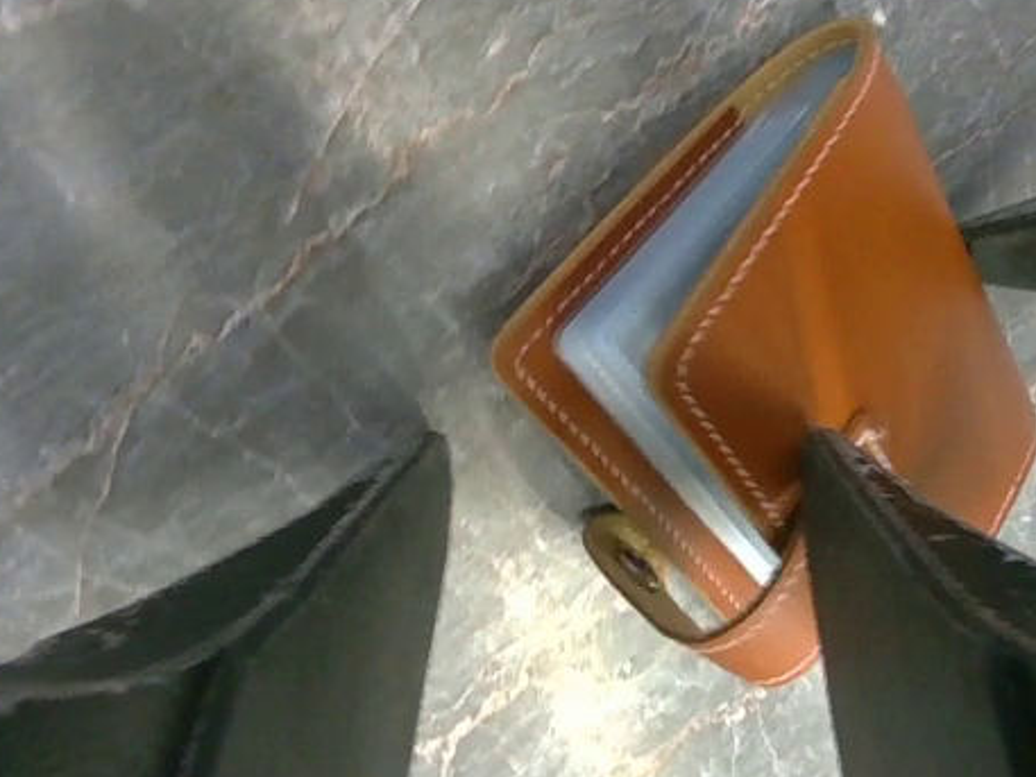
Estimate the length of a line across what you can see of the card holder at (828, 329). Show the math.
Actual span ~ 7.6 cm
Edge pixels: (610, 497), (959, 236)
Span in pixels = sqrt((959 - 610)**2 + (497 - 236)**2) = 436 px
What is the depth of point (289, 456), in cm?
14.0
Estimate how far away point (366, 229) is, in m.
0.135
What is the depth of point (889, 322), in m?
0.162
